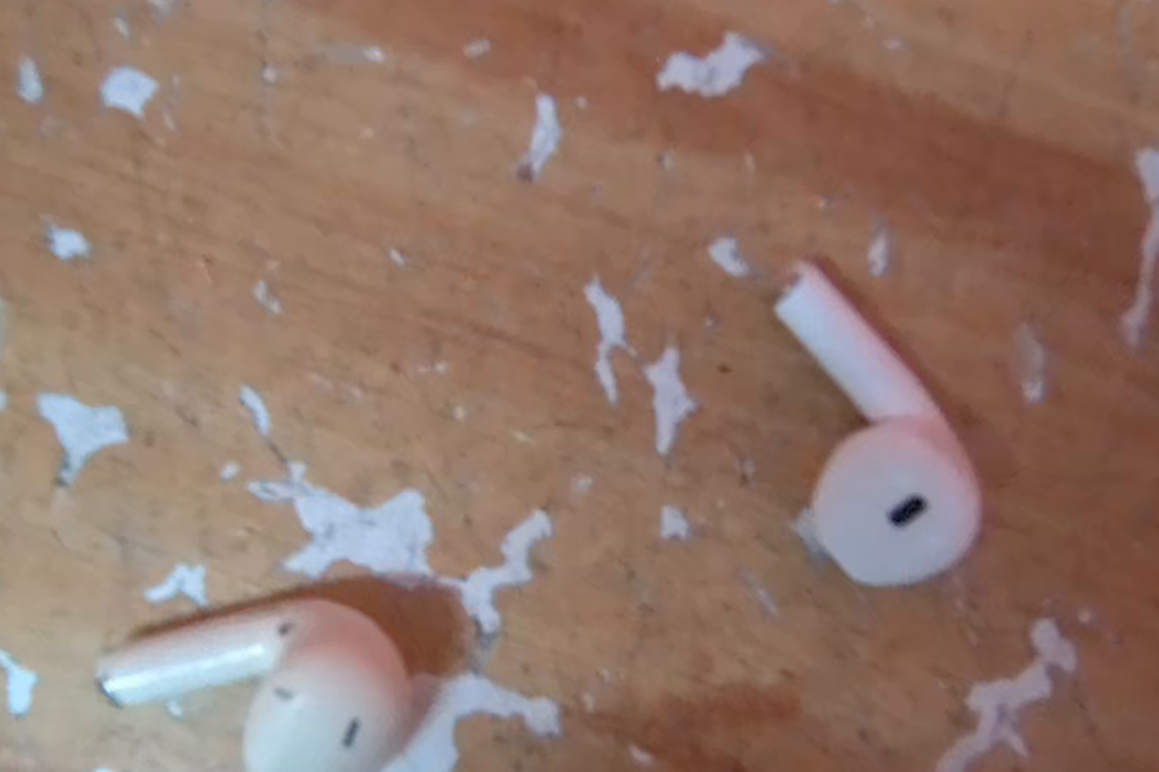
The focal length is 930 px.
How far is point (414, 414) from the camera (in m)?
0.102
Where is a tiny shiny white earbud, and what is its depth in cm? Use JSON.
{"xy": [334, 701], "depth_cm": 8.7}
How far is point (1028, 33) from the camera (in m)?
0.106
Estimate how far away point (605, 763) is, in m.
0.101
